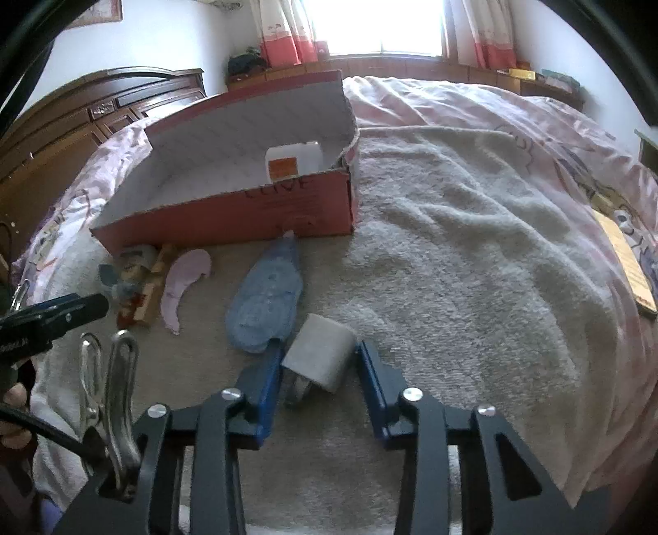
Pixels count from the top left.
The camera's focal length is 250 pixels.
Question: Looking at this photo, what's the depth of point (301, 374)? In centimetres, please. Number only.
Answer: 10.0

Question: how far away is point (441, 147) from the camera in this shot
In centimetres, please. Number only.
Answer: 23.2

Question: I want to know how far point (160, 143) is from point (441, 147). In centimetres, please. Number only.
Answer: 36.7

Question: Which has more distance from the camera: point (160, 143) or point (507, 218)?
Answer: point (160, 143)

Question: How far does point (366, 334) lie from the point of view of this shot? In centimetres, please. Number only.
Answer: 13.0

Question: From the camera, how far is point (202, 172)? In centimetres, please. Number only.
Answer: 28.3

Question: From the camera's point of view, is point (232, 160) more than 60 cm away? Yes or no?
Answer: no

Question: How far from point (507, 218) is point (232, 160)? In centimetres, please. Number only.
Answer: 30.6

